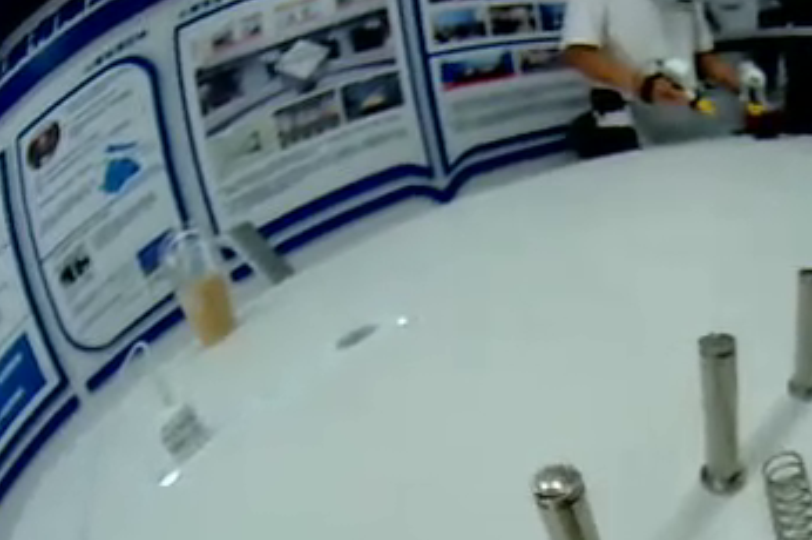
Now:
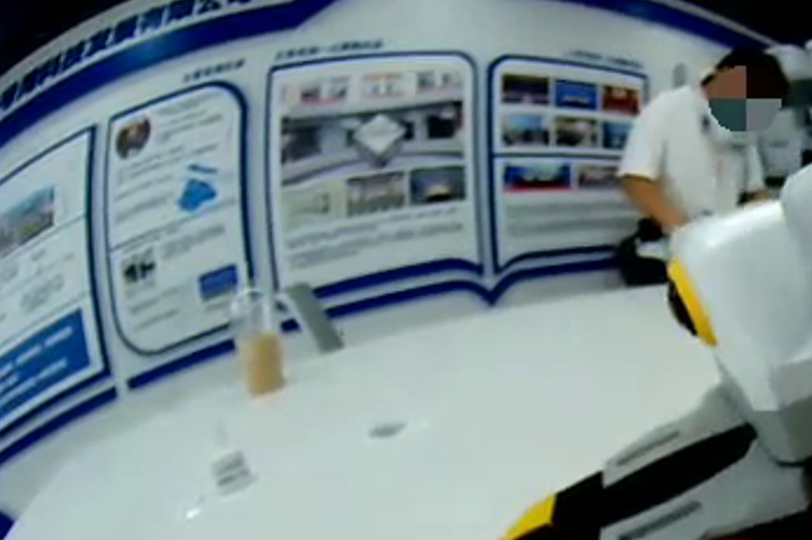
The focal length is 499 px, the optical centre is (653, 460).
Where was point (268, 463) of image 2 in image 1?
[231, 411]
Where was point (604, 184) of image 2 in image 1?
[550, 65]
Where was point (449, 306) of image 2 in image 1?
[402, 212]
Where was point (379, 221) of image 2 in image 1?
[315, 145]
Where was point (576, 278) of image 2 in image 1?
[531, 163]
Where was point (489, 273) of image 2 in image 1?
[439, 174]
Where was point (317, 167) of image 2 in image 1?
[242, 109]
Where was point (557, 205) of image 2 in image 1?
[502, 93]
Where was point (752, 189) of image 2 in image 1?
[703, 49]
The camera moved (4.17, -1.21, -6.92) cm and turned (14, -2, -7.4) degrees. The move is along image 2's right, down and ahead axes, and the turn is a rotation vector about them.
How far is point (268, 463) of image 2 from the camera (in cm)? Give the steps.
Match in image 1: (231, 411)
Lens distortion: too large to triangulate
Estimated depth: about 39.4 cm
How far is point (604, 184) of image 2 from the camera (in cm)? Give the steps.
Match in image 1: (550, 65)
Lens distortion: too large to triangulate
Estimated depth: about 233.6 cm
